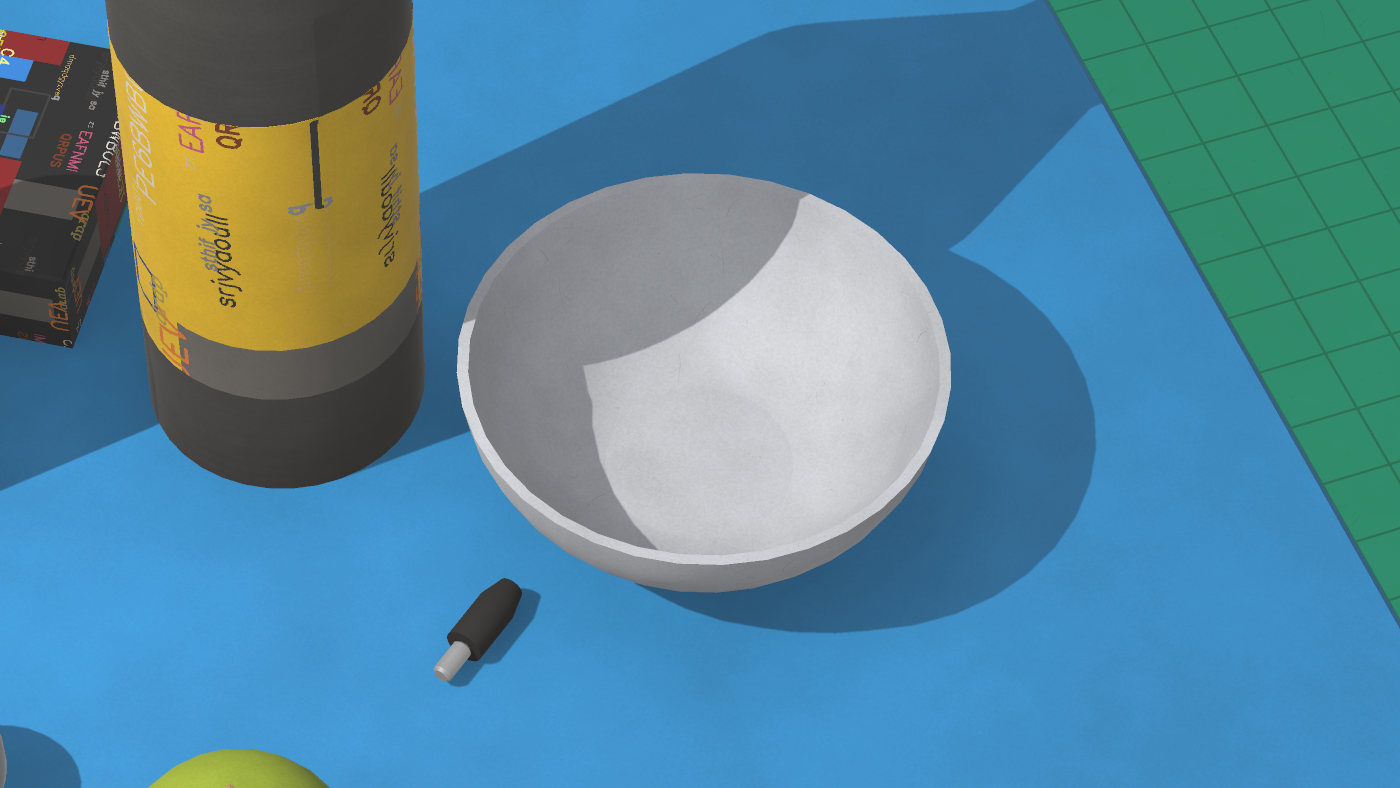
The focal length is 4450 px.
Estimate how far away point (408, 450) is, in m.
1.217
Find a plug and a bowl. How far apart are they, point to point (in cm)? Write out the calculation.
Plug: pixel (479, 627), depth ~ 117.0 cm
Bowl: pixel (703, 380), depth ~ 122.9 cm
Gap across the image ~ 8.8 cm
Depth gap = 122.9 - 117.0 = 5.9 cm
Distance = sqrt(gap across the image**2 + depth gap**2) = sqrt(8.8**2 + 5.9**2) = 10.6 cm
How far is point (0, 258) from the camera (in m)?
1.214
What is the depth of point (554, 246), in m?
1.210
